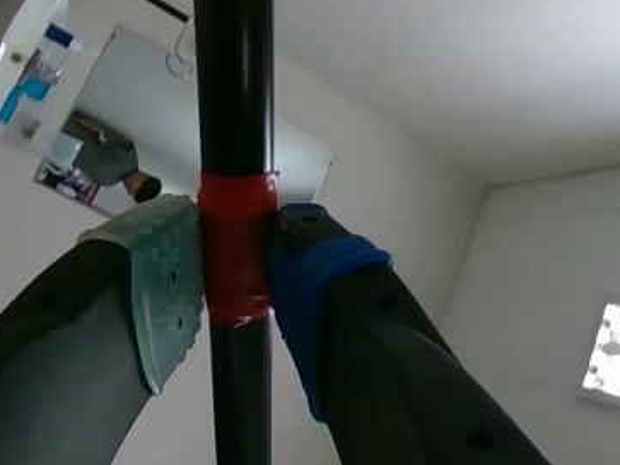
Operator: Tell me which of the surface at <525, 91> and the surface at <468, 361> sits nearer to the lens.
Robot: The surface at <525, 91>.
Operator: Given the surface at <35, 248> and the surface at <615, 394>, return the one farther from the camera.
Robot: The surface at <35, 248>.
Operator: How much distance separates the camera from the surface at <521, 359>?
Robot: 226 cm.
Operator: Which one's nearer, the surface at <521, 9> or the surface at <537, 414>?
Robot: The surface at <521, 9>.
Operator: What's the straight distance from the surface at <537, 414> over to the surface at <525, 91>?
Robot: 100 cm.
